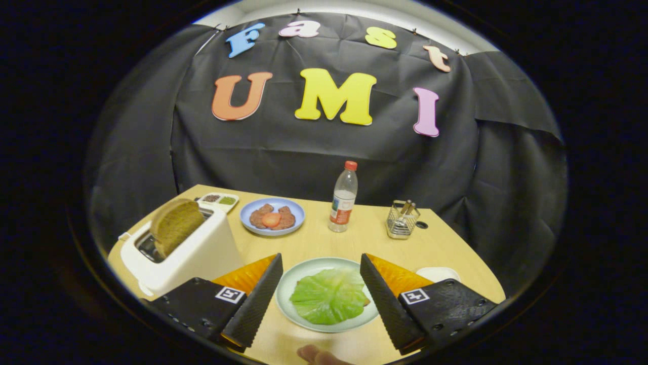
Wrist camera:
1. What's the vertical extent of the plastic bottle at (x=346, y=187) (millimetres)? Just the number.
226
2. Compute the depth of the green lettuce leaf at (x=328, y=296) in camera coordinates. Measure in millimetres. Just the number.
202
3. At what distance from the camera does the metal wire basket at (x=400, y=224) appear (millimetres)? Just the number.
453
